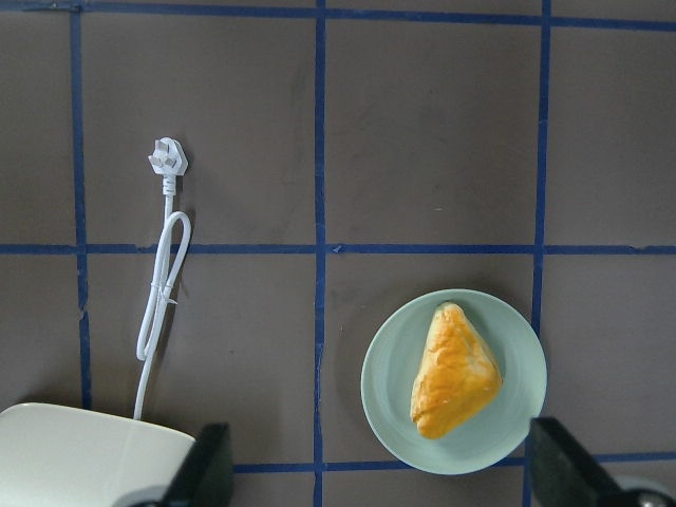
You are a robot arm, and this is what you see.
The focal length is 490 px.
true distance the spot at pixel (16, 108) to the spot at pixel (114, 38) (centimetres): 12
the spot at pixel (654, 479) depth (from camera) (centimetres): 56
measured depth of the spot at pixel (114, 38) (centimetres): 49
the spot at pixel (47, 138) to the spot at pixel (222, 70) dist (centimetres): 19
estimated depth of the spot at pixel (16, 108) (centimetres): 49
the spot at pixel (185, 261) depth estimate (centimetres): 51
